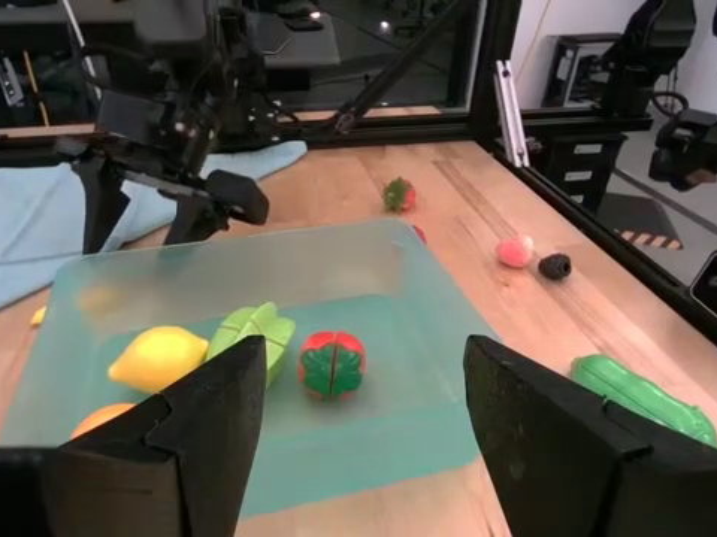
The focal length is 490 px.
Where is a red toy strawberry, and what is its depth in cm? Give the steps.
Location: (330, 367)
Edges: (299, 364), (365, 364)
Span in pixels = 365 - 299 = 66 px
Real span ~ 4.1 cm
Distance from the camera = focal length * real span / span in pixels = 490 * 4.1 / 66 = 30.4 cm
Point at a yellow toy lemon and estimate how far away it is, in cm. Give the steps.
Location: (165, 352)
Edges: (122, 381), (193, 334)
Span in pixels = sqrt((193 - 122)**2 + (381 - 334)**2) = 85 px
Real span ~ 5.2 cm
Distance from the camera = focal length * real span / span in pixels = 490 * 5.2 / 85 = 30.0 cm
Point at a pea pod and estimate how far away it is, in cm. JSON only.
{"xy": [599, 373], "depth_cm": 30.1}
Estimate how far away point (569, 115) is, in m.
0.750
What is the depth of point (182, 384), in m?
0.079
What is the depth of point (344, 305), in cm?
39.8
